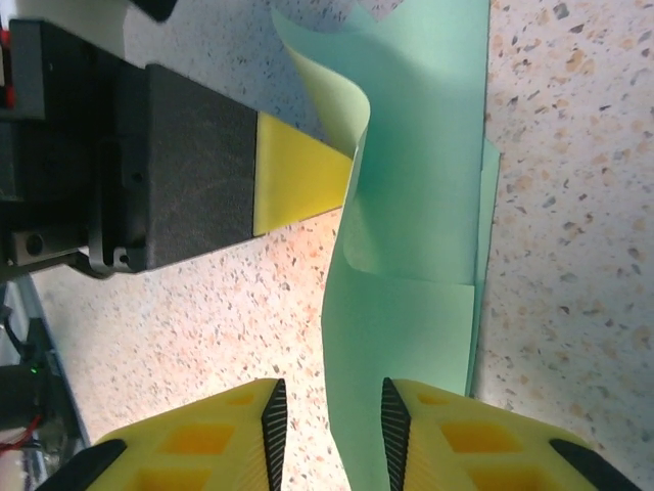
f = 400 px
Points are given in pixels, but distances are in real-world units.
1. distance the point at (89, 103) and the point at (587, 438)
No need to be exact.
0.16 m
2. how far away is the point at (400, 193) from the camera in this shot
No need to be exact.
0.14 m
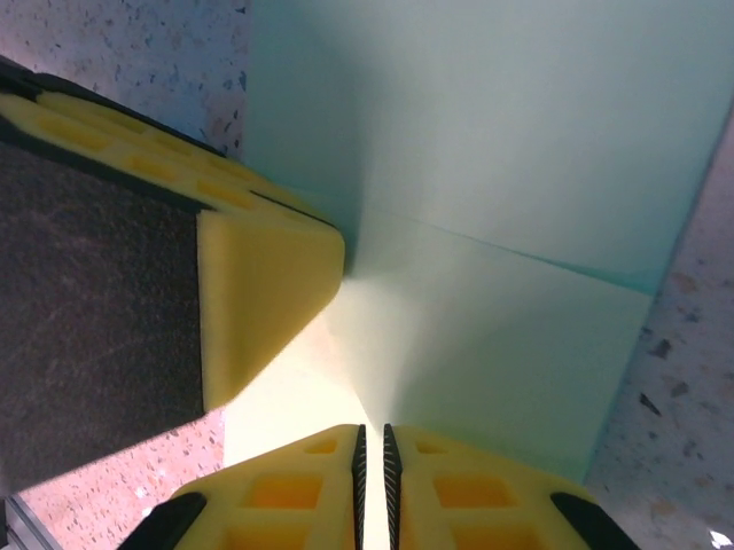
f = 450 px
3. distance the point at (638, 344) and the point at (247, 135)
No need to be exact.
0.10 m
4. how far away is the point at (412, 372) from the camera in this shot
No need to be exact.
0.10 m
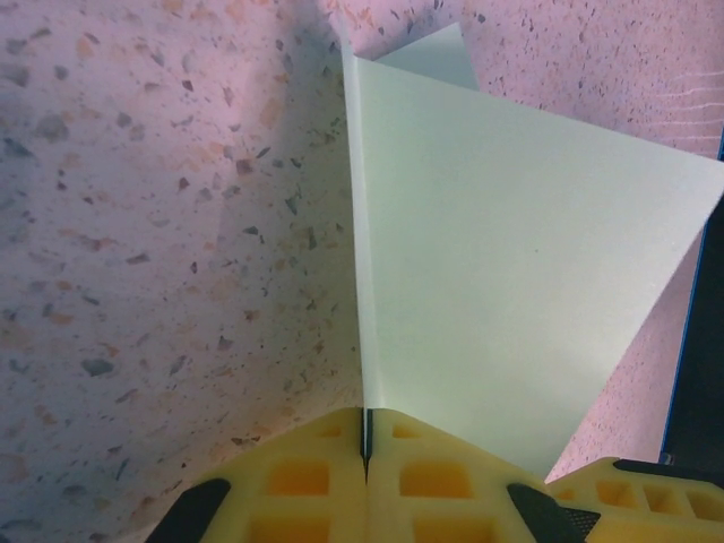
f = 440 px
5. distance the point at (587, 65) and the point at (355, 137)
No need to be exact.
0.14 m
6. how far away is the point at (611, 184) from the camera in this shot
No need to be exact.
0.09 m
